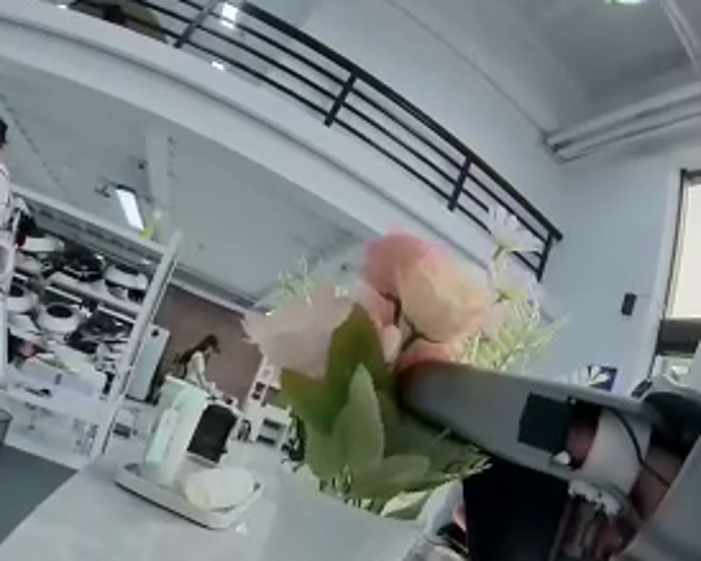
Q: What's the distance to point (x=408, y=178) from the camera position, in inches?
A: 139.7 inches.
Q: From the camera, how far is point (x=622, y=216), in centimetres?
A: 365.5 centimetres.
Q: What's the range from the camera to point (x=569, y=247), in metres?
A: 4.073 metres.
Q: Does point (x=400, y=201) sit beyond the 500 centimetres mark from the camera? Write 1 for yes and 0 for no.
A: 0
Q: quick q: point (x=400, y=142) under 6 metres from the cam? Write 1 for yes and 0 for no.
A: 1
